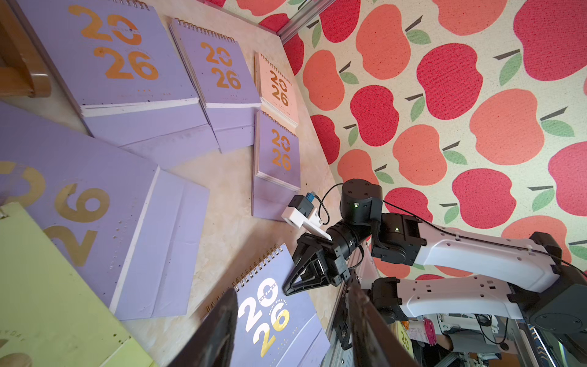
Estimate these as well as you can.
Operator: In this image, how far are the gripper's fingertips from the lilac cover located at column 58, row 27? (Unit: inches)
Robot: 12.8
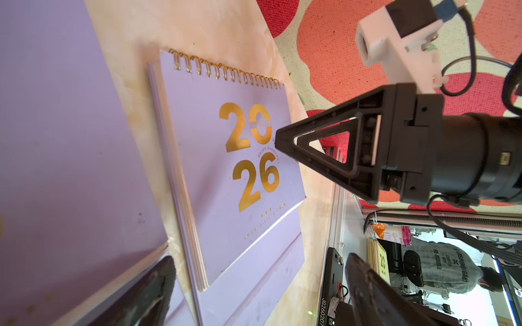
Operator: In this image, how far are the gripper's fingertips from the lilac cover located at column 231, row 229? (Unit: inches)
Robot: 1.8
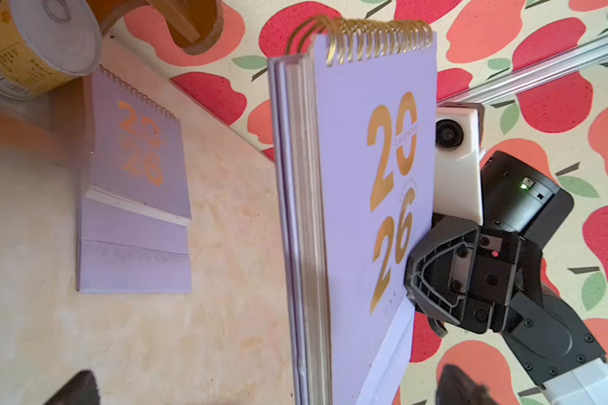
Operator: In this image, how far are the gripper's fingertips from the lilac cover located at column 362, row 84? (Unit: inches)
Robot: 3.4
